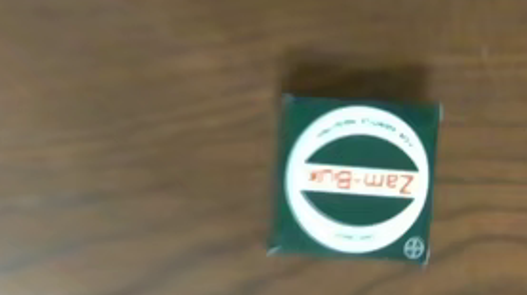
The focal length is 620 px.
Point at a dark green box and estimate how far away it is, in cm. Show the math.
Pixel: (358, 145)
Edge pixels: (276, 172), (432, 184)
Span in pixels = √((432 - 276)² + (184 - 172)²) = 156 px
Physical span ≈ 6.1 cm
Distance from the camera = focal length × physical span / span in pixels = 620 × 6.1 / 156 = 24.2 cm
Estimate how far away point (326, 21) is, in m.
0.258
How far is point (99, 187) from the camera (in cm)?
25.4
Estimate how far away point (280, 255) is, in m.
0.262
